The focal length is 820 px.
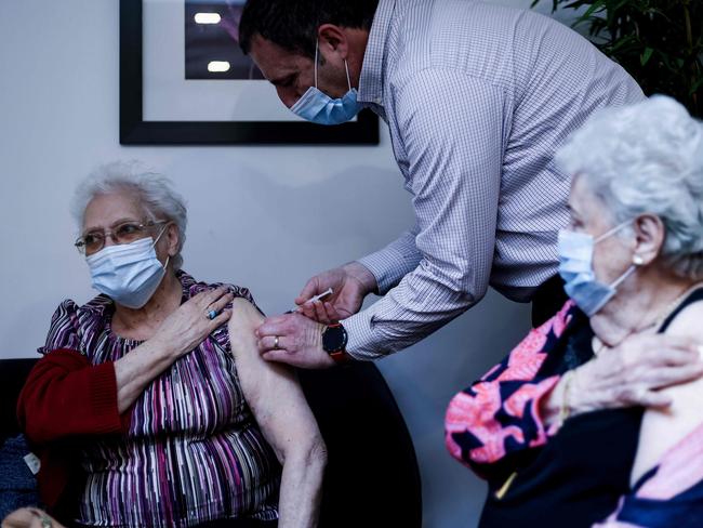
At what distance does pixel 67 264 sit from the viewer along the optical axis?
2.61 metres

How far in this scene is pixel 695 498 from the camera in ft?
3.52

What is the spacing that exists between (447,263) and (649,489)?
2.27 feet

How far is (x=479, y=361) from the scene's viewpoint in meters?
2.79

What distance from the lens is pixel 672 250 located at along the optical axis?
1.21m

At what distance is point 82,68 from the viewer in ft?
8.50

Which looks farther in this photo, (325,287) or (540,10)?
(540,10)

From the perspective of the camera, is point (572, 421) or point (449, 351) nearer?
point (572, 421)

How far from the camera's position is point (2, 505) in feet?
6.18

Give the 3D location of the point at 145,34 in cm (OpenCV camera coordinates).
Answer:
(-64, -72, 257)

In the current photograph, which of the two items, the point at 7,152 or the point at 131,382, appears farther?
the point at 7,152

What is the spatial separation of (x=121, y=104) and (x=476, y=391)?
1646 mm

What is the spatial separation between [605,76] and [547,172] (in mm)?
270

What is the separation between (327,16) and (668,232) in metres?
0.94

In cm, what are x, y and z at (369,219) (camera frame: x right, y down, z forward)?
(6, -15, 271)

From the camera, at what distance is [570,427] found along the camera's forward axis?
121 centimetres

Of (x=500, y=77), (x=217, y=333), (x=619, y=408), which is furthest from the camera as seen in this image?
(x=217, y=333)

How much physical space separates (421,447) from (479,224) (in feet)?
4.23

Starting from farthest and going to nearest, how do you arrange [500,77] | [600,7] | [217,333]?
[600,7] > [217,333] > [500,77]

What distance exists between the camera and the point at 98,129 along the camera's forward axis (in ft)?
8.50

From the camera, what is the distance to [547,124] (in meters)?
1.73

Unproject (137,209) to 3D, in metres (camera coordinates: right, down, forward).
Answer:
(-0.54, -0.14, 2.06)

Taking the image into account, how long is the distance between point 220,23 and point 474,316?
1.26 metres
